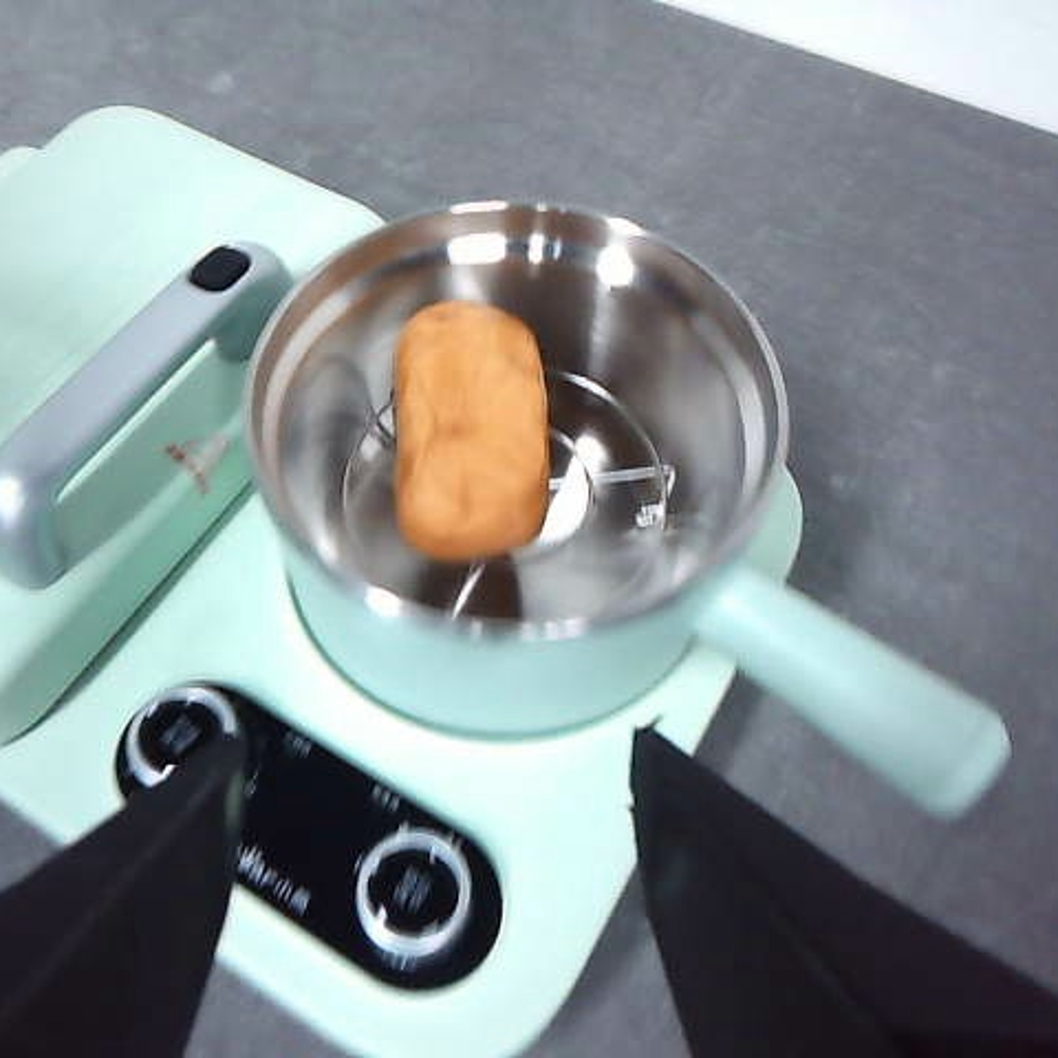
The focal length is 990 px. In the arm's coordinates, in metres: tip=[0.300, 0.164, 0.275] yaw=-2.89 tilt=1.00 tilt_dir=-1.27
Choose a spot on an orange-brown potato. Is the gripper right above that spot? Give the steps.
Orange-brown potato: pixel (472, 402)
Where the gripper would land: (481, 1036)
Gap right in the picture ≈ 0.003 m
Gap up in the picture ≈ 0.154 m
Picture right, in the arm's axes = (cos(yaw), sin(yaw)) = (cos(-2.89), sin(-2.89)) = (-0.969, -0.249)
Picture up, in the arm's axes = (-sin(yaw), cos(yaw)) = (0.249, -0.969)
Move = gap right × picture right + gap up × picture up = 0.003 × (-0.969, -0.249) + 0.154 × (0.249, -0.969) = (0.035, -0.150) m
Goal = tip + move = (0.300, 0.164) + (0.035, -0.150) = (0.335, 0.014) m
Distance to move = √(0.035² + (-0.150)²) = 0.154 m
Lined up (within 0.02 m)? 0.154 ≥ 0.02, so no
